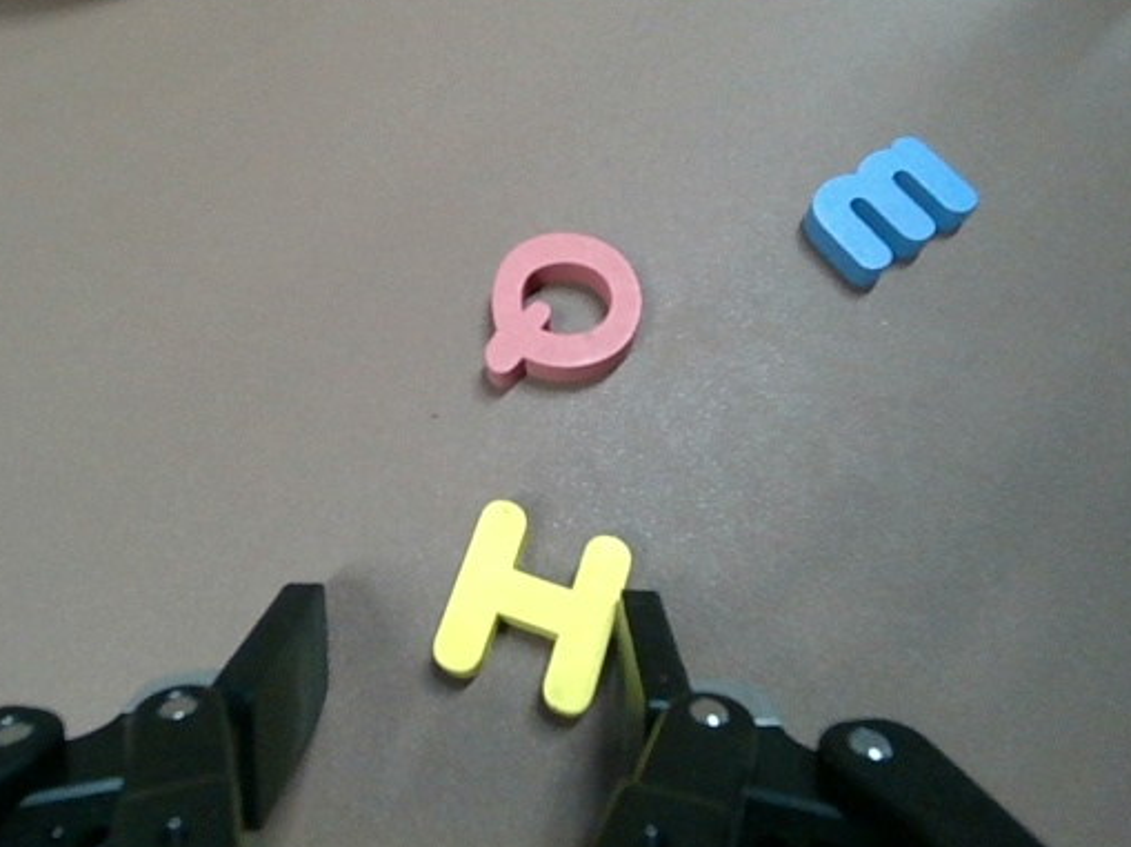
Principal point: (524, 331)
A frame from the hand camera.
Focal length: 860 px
Q: x, y, z in cm of the blue m-shaped letter relative to the camera (x right, y down, z forward)?
A: (7.8, -2.6, 19.5)
